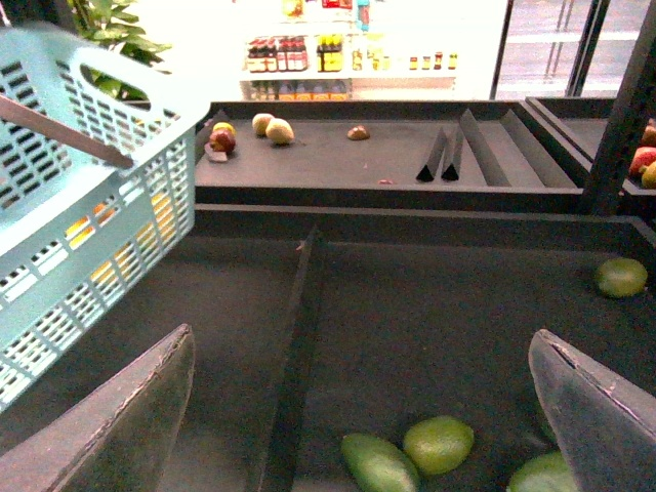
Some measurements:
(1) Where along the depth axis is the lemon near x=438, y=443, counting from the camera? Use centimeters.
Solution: It's roughly 44.6 centimeters from the lens.
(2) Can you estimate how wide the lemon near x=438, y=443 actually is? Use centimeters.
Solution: I'd say 7.1 centimeters.
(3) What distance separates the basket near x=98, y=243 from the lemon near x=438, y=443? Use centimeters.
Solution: Roughly 39.9 centimeters in a straight line.
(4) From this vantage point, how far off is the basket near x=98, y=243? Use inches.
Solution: Depth: 14.0 inches.
